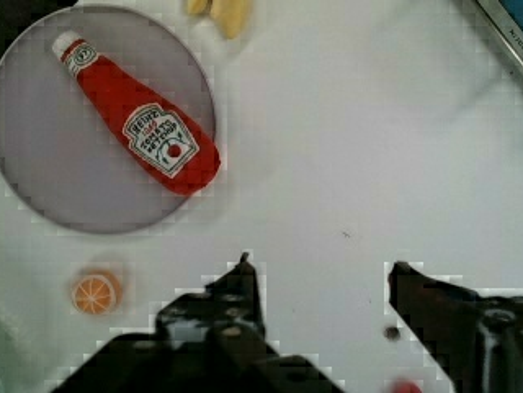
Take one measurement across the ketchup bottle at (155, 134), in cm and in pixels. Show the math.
True size ≈ 22.8 cm
Endpoints: (54, 53), (211, 179)
Apparent size = √((211 - 54)² + (179 - 53)²) = 201 px
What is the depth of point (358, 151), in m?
0.578
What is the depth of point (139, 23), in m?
0.573
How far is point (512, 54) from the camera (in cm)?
55.7
